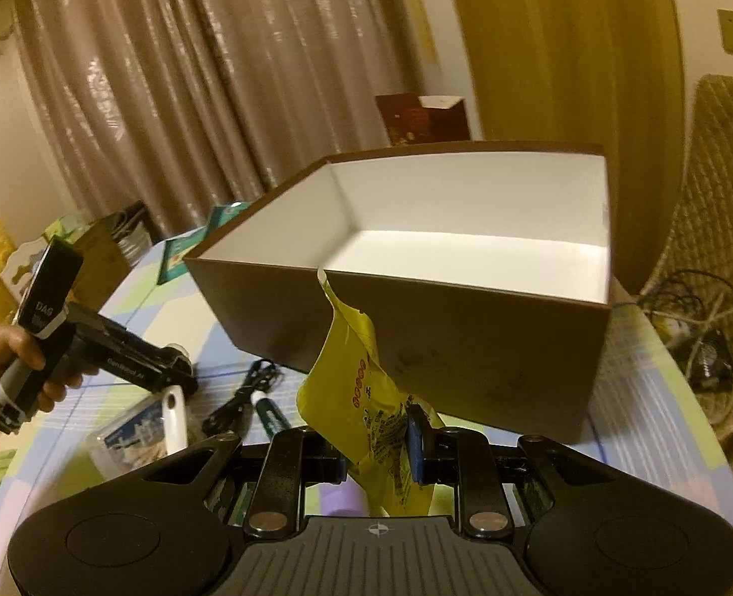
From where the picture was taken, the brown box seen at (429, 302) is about 0.198 m away.
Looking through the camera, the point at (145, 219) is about 1.522 m away.
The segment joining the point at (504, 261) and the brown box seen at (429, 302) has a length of 0.234 m.
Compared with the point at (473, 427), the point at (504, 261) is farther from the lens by 0.146 m.
